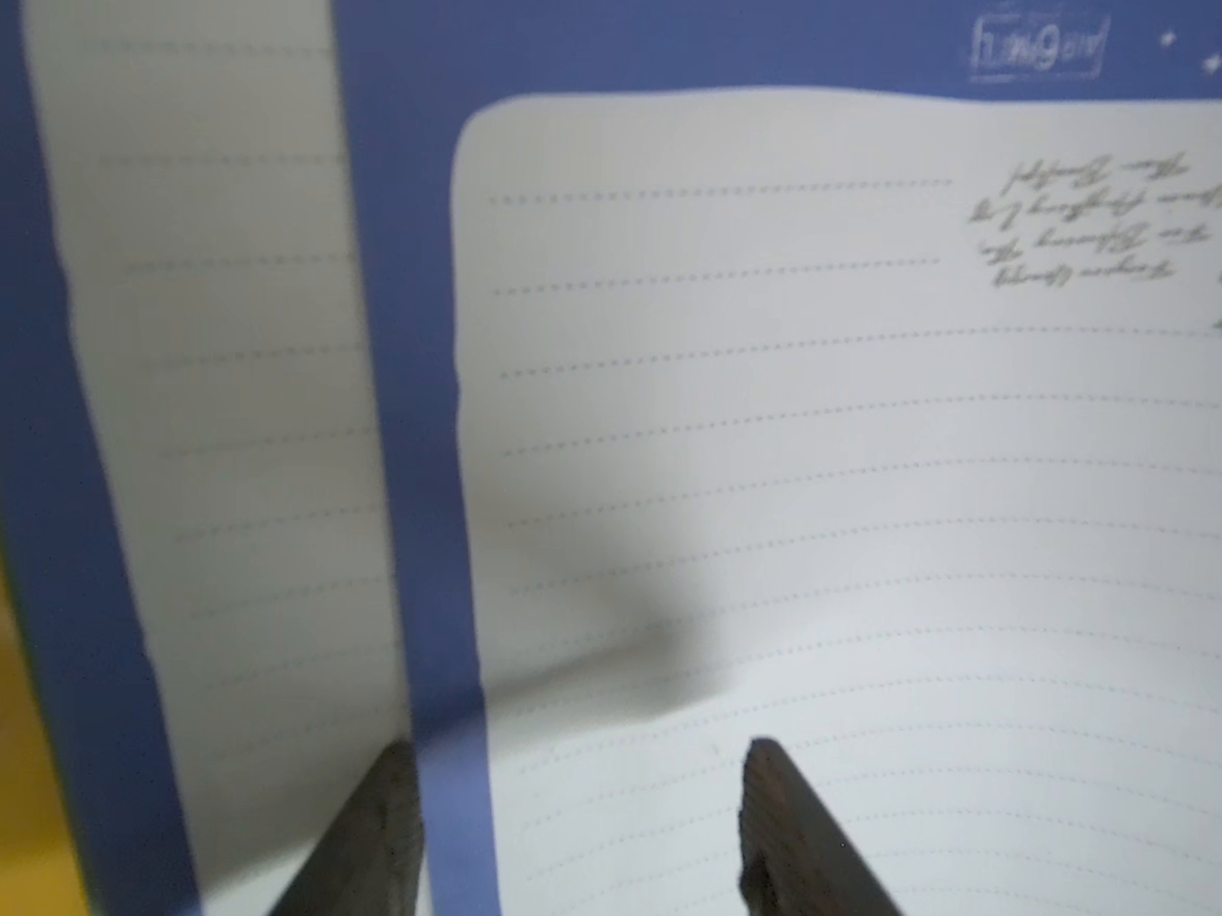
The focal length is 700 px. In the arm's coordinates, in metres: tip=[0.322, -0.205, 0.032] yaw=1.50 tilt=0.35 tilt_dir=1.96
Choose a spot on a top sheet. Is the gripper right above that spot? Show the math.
Top sheet: at (991, 511)
Where the gripper would land: (575, 749)
Error right in the image ≈ 0.062 m
Error up in the image ≈ 0.028 m
Image right, in the arm's axes = (cos(yaw), sin(yaw)) = (cos(1.50), sin(1.50)) = (0.071, 0.997)
Image up, in the arm's axes = (-sin(yaw), cos(yaw)) = (-0.997, 0.071)
Move = error right * image right + error up * image up = 0.062 * (0.071, 0.997) + 0.028 * (-0.997, 0.071) = (-0.024, 0.064) m
Target = tip + move = (0.322, -0.205) + (-0.024, 0.064) = (0.298, -0.141) m
Distance to move = sqrt((-0.024)^2 + 0.064^2) = 0.068 m
Lined up (within 0.02 m)? 0.068 >= 0.02, so no
